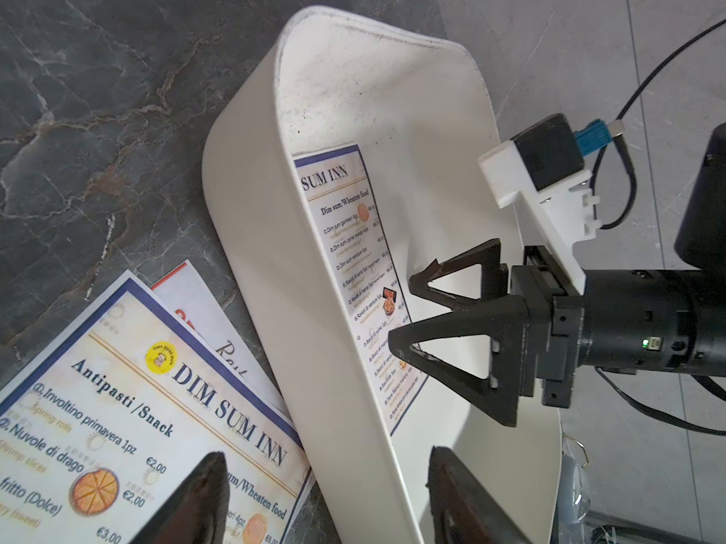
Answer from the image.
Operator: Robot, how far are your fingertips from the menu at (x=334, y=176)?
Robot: 189 millimetres
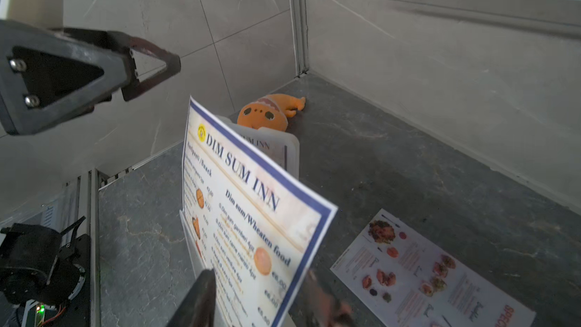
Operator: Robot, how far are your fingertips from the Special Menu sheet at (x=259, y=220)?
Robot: 42 millimetres
